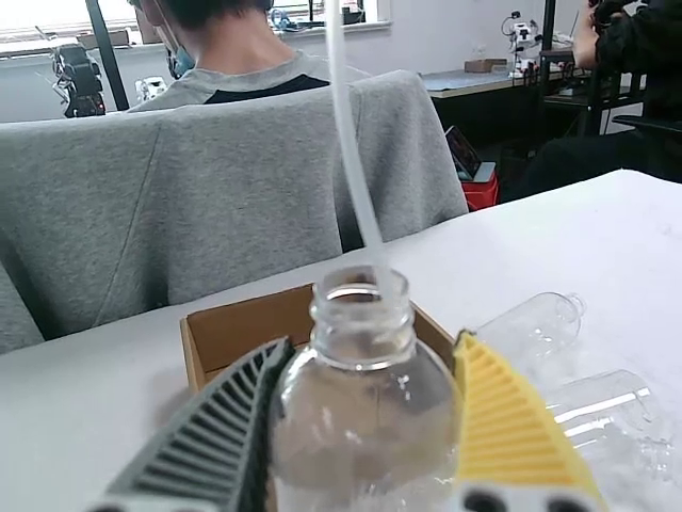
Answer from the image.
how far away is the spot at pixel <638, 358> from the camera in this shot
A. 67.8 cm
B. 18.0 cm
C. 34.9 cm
C. 34.9 cm
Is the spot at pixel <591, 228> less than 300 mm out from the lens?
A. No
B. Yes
A. No
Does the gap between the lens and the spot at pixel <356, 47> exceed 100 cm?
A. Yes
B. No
A. Yes
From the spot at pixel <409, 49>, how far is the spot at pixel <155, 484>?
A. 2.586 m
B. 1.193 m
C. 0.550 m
A. 2.586 m
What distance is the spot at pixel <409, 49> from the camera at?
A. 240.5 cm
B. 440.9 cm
A. 240.5 cm
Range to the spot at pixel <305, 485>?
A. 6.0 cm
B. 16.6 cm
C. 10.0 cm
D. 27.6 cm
C. 10.0 cm
